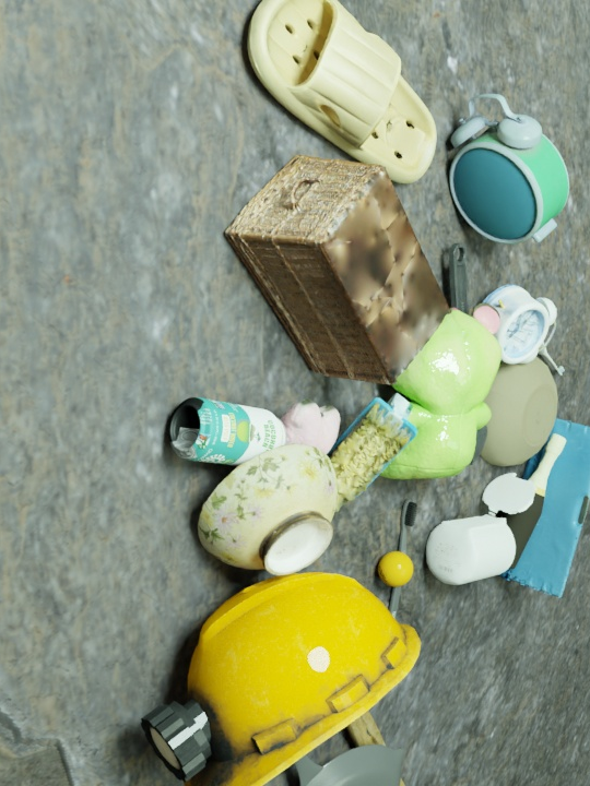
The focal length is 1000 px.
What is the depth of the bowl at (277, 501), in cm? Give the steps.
Edges: (200, 508), (338, 508)
True size ≈ 12.8 cm
Apparent size = 338 − 200 = 138 px
Distance = focal length × true size ÷ apparent size = 1000 × 12.8 ÷ 138 = 92.8 cm
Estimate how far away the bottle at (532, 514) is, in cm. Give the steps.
Edges: (562, 436), (515, 565)
True size ≈ 18.1 cm
Apparent size = √((562 − 515)² + (565 − 436)²) = 137 px
Distance = focal length × true size ÷ apparent size = 1000 × 18.1 ÷ 137 = 132.1 cm
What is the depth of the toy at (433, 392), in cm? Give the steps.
Edges: (455, 308), (433, 479)
True size ≈ 18.5 cm
Apparent size = √((455 − 433)² + (479 − 308)²) = 172 px
Distance = focal length × true size ÷ apparent size = 1000 × 18.5 ÷ 172 = 107.6 cm
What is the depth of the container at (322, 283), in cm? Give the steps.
Edges: (281, 168), (407, 365)
True size ≈ 21.7 cm
Apparent size = √((407 − 281)² + (365 − 168)²) = 234 px
Distance = focal length × true size ÷ apparent size = 1000 × 21.7 ÷ 234 = 92.7 cm
